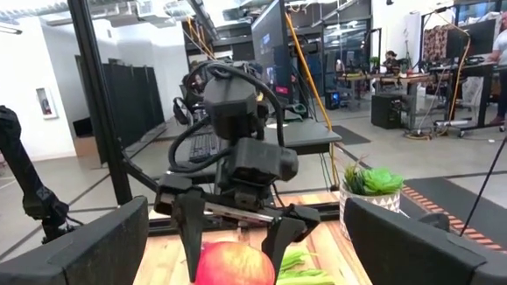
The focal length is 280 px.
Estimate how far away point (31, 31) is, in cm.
455.7
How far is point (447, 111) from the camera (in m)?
4.077
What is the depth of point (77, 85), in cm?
523.5
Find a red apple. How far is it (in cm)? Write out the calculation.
Location: (235, 275)
Edges: (196, 278), (274, 278)
Size in pixels = 274 - 196 = 78 px
Real size ≈ 6.9 cm
Distance from the camera = focal length × real size / size in pixels = 280 × 6.9 / 78 = 24.8 cm
